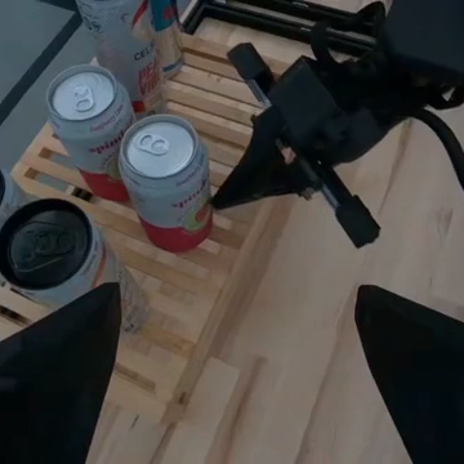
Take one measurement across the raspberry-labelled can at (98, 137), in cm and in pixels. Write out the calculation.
Actual span ≈ 12.4 cm
Edges: (75, 66), (119, 201)
Apparent span = sqrt((119 - 75)^2 + (201 - 66)^2) = 142 px
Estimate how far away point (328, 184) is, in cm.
30.6
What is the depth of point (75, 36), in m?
1.927
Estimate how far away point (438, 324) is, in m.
0.081
